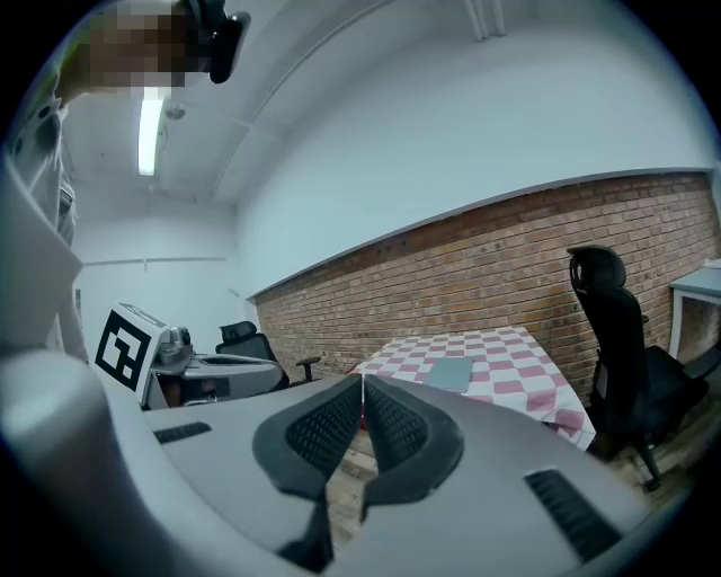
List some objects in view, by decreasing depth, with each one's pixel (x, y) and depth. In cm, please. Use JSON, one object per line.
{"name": "black office chair", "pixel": [242, 338], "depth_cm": 131.2}
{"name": "gray rectangular pad", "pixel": [453, 374], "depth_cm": 51.3}

